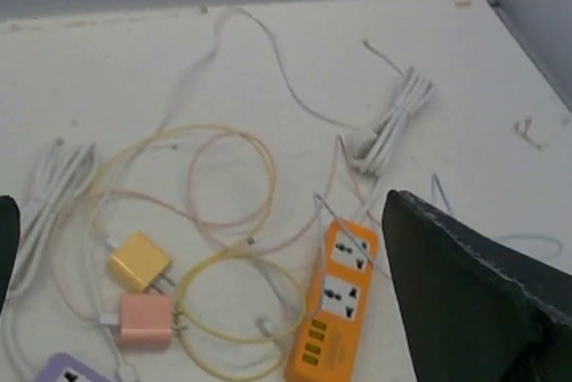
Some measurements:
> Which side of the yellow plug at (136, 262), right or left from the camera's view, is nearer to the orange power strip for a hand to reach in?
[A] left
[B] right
B
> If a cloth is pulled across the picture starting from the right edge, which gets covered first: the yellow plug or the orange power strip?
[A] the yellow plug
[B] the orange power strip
B
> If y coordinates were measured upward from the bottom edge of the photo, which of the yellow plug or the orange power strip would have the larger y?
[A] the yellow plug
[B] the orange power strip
A
